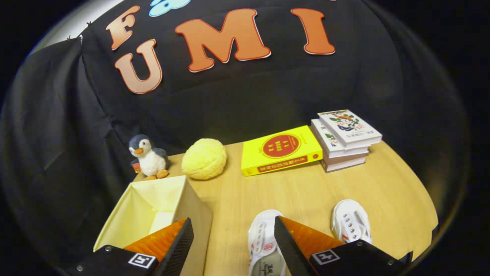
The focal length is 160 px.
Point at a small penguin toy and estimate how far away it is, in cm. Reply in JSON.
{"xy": [152, 159], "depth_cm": 63.2}
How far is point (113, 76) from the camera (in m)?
0.66
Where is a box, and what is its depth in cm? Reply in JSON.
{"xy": [158, 201], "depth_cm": 42.3}
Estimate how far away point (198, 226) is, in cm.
32.4
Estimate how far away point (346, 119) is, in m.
0.48
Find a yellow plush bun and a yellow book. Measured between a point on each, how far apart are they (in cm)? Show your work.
Yellow plush bun: at (205, 156), depth: about 51.8 cm
Yellow book: at (288, 148), depth: about 49.1 cm
Offset across the image: about 26.7 cm
Depth offset = 51.8 - 49.1 = 2.7 cm
Distance = sqrt(offset across the image^2 + depth offset^2) = sqrt(26.7^2 + 2.7^2) = 26.8 cm
